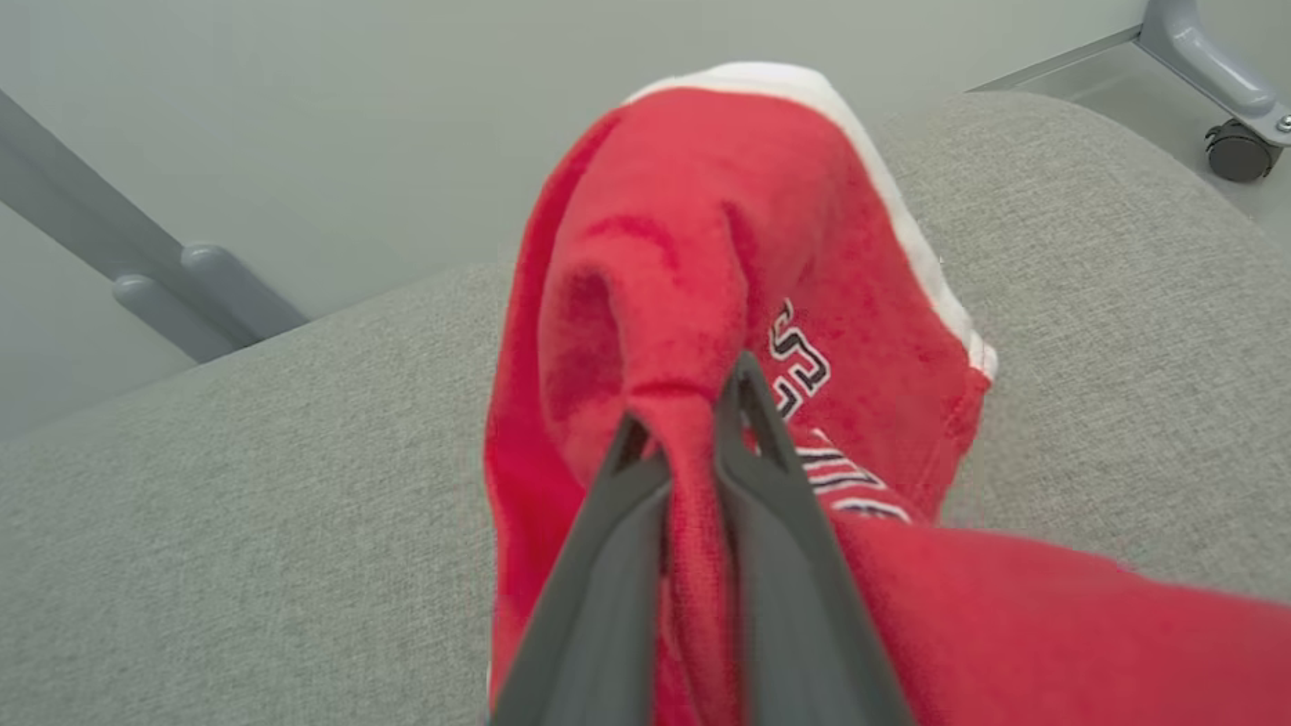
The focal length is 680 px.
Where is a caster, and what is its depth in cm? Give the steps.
Position in the image: (1243, 156)
Endpoints: (1206, 134), (1268, 173)
Apparent span = sqrt((1268 - 1206)**2 + (173 - 134)**2) = 73 px
Actual span ~ 7.7 cm
Distance from the camera = focal length * actual span / apparent span = 680 * 7.7 / 73 = 71.7 cm
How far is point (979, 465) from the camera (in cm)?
20.2
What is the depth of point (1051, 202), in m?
0.27
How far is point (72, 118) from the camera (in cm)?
48.3
